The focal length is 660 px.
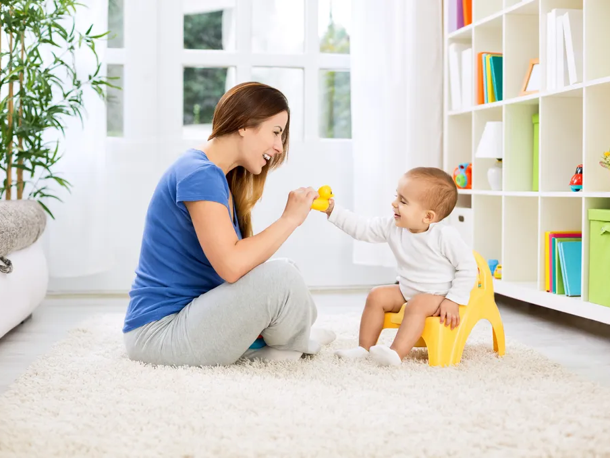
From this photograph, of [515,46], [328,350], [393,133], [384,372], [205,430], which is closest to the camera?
[205,430]

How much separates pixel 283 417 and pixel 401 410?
0.80 feet

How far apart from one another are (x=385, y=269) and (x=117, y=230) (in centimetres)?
137

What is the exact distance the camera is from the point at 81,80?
307 cm

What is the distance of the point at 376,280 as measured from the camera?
3.46 meters

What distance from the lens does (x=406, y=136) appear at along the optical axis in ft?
10.9

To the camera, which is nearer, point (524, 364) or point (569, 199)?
point (524, 364)

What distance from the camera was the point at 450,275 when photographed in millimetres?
1824

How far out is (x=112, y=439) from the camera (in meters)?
1.20

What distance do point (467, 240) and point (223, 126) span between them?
1.66m

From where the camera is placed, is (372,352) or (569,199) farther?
(569,199)

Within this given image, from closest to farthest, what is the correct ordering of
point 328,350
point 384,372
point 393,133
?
point 384,372 < point 328,350 < point 393,133

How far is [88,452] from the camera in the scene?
1.14 metres

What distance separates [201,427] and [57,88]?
7.52ft

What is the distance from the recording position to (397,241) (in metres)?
1.88

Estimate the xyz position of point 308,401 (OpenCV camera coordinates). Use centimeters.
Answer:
(1, 37, 141)

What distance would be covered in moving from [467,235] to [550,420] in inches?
71.6

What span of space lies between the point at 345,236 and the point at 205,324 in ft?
6.14

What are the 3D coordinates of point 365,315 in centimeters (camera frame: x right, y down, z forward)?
(17, 24, 188)

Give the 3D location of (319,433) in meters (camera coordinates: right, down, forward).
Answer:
(0.03, 0.38, 1.22)

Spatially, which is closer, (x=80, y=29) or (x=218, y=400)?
(x=218, y=400)

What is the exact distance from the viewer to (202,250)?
1711 mm

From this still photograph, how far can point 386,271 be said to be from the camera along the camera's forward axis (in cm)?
346
